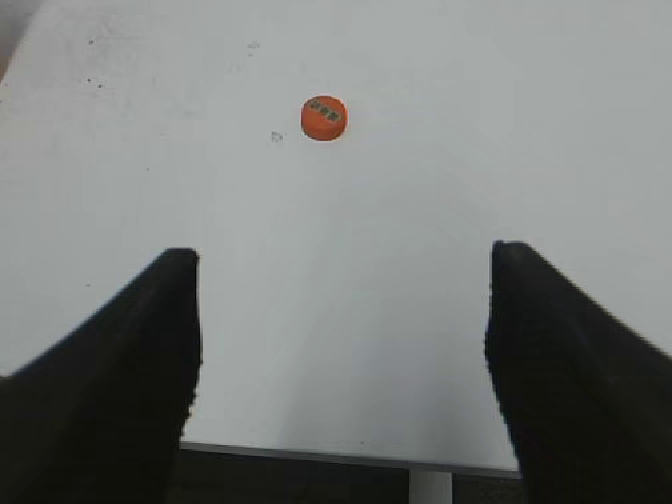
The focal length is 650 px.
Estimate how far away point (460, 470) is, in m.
0.309
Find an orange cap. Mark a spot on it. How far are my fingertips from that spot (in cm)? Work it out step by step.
Where the fingertips would meet: pixel (348, 297), depth: about 12.1 cm
Orange cap: pixel (323, 111), depth: about 40.7 cm
Forward = object depth - fingertip depth = 40.7 - 12.1 = 28.6 cm
Right of the fingertips: about -1.9 cm
Down from the fingertips: about -5.6 cm
Total distance = sqrt(forward^2 + right^2 + down^2) = sqrt(28.6^2 + (-1.9)^2 + (-5.6)^2) = 29.2 cm
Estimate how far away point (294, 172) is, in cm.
39.4
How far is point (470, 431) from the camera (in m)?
0.313
